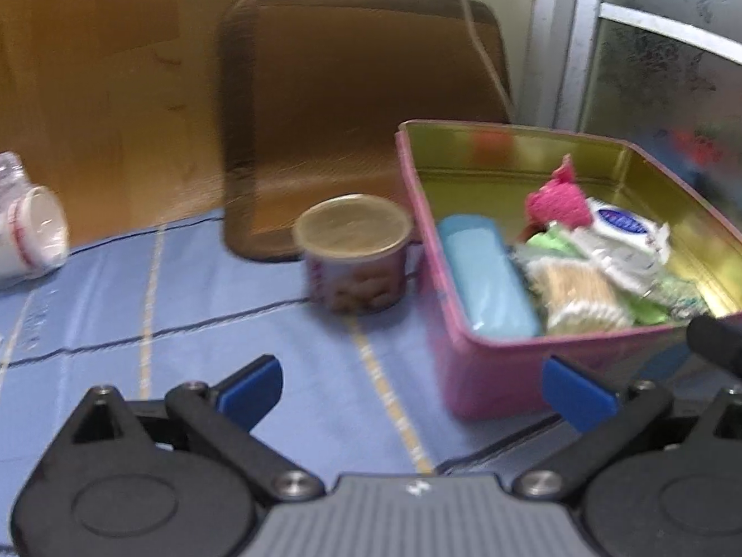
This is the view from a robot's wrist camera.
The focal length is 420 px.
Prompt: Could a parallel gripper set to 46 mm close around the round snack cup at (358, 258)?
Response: No.

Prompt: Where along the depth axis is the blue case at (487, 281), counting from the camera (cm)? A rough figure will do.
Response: 28 cm.

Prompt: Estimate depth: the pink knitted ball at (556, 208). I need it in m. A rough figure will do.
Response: 0.36 m.

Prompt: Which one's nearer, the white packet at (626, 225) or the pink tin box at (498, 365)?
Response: The pink tin box.

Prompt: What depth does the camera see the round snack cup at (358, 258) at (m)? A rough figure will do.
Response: 0.27 m.

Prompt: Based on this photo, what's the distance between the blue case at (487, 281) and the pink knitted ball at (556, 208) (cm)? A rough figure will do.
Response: 13 cm.

